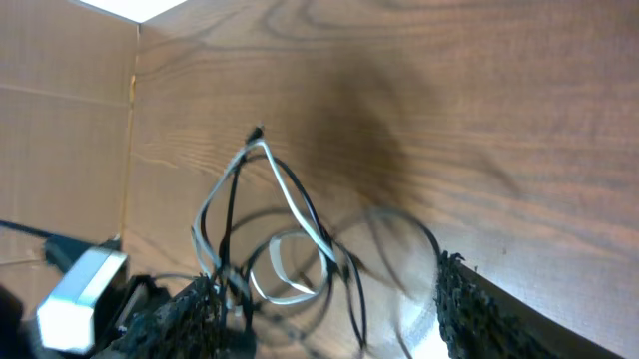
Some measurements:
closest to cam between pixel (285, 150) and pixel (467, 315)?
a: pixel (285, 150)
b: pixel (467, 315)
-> b: pixel (467, 315)
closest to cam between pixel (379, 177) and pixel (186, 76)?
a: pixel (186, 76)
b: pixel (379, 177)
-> b: pixel (379, 177)
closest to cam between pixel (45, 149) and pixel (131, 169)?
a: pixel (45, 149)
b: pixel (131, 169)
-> a: pixel (45, 149)
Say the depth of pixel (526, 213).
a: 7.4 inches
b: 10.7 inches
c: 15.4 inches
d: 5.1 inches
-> b: 10.7 inches
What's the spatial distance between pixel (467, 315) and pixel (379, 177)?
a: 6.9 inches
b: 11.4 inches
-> b: 11.4 inches
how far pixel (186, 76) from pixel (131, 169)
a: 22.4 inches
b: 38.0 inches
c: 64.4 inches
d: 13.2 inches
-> d: 13.2 inches
